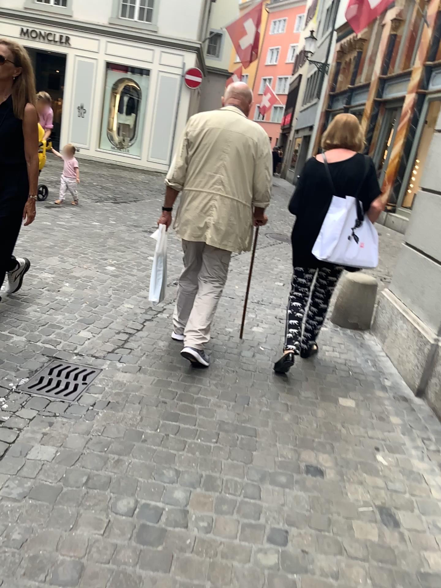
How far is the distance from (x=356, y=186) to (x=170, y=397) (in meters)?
1.57

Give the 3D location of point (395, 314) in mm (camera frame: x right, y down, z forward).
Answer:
(1236, 191, 3443)

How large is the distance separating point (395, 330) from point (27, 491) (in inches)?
99.8

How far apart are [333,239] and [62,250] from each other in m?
2.95

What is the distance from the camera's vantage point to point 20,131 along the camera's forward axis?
2.81 meters

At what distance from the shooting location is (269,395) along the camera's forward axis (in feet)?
9.06

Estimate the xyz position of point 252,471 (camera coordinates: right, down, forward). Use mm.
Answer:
(142, 788, 2100)

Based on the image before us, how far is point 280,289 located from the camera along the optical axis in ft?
16.0

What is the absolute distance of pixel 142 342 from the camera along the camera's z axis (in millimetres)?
3217

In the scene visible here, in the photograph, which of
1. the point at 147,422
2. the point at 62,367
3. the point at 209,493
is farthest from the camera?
the point at 62,367

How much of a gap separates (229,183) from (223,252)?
447mm

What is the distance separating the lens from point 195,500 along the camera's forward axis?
188cm

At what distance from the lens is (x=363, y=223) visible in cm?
285

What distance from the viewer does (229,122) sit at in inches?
108

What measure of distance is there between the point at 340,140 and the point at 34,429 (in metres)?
2.21

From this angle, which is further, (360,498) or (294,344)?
(294,344)

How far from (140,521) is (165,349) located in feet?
4.85

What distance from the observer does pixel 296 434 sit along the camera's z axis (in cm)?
242

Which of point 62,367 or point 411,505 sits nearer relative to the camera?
point 411,505

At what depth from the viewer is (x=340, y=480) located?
2117 mm

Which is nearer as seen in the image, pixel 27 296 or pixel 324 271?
pixel 324 271

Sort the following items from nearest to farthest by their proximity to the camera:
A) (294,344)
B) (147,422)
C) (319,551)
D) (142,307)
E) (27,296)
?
(319,551), (147,422), (294,344), (27,296), (142,307)

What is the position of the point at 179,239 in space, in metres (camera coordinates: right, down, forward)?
(-0.24, -0.29, 2.93)
